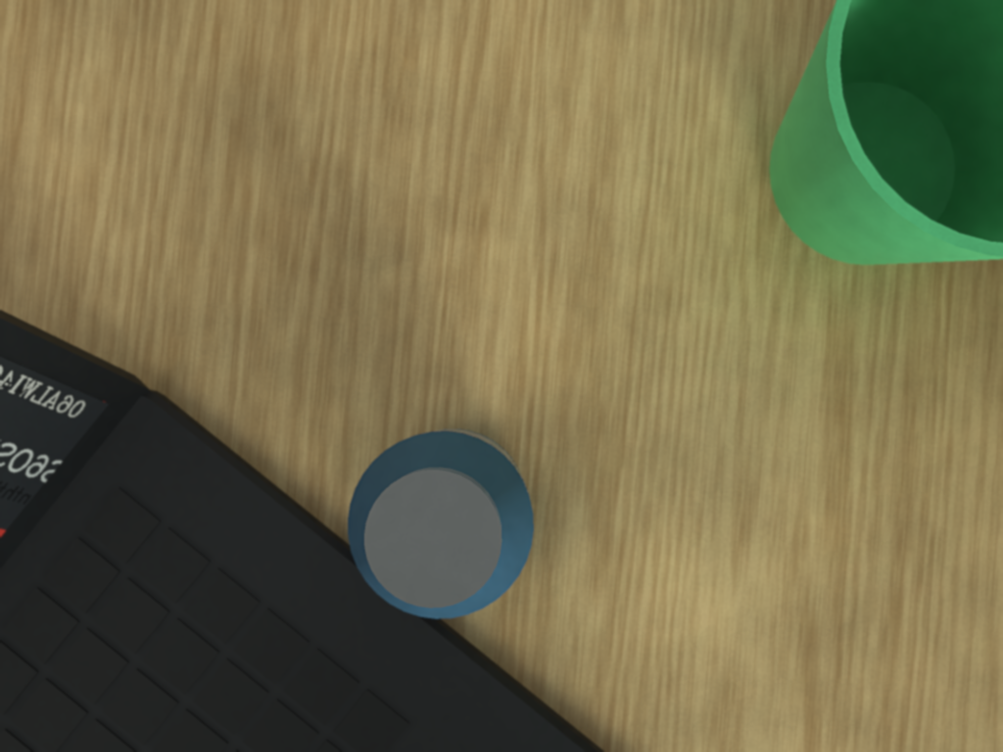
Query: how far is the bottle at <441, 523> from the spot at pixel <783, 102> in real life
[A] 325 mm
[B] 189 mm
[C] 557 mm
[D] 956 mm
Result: B
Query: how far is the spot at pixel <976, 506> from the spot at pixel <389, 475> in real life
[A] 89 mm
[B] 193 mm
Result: B
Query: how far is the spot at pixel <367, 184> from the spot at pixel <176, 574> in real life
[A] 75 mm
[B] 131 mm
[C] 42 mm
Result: B
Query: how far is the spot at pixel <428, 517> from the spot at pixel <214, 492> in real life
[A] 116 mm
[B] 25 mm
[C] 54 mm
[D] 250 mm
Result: A
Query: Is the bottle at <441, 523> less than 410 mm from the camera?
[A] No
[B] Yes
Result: B
